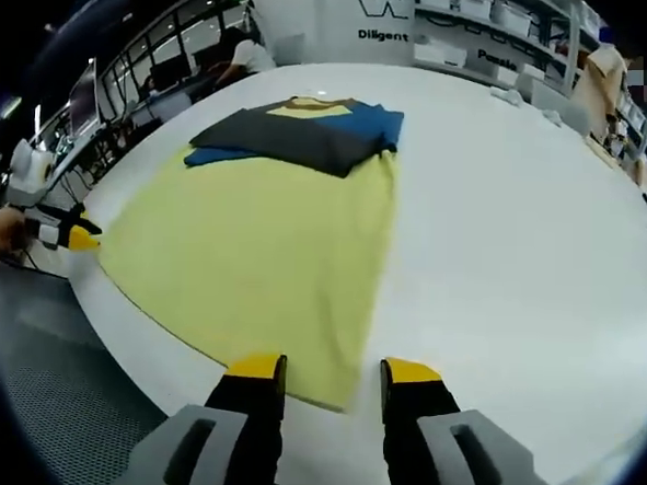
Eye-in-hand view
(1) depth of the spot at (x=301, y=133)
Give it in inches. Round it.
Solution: 11 inches.
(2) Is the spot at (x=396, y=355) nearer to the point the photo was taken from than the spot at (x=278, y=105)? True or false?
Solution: True.
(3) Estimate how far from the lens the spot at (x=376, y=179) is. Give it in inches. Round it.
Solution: 8 inches.
